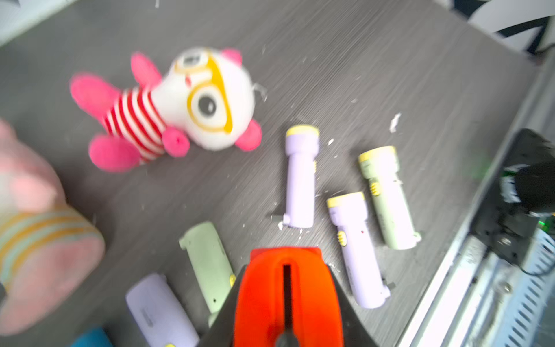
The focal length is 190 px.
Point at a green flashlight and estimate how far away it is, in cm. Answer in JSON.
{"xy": [210, 264], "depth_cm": 22.0}
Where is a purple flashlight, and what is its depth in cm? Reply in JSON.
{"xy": [159, 309], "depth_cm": 19.7}
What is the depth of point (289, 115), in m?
0.31
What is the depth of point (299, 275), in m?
0.07
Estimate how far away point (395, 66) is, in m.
0.34
